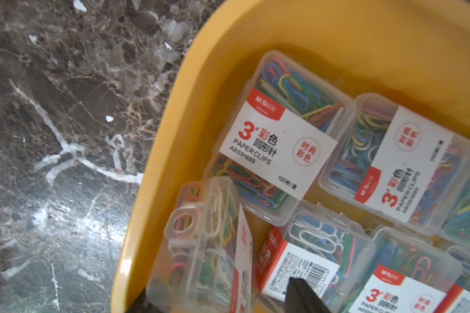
The arm's lateral step to align the jaws with the yellow storage box at (359, 17) is 4 centimeters right.
In the gripper's frame, the yellow storage box at (359, 17) sits relative to its pointing line, up or down, at 9 centimeters up.
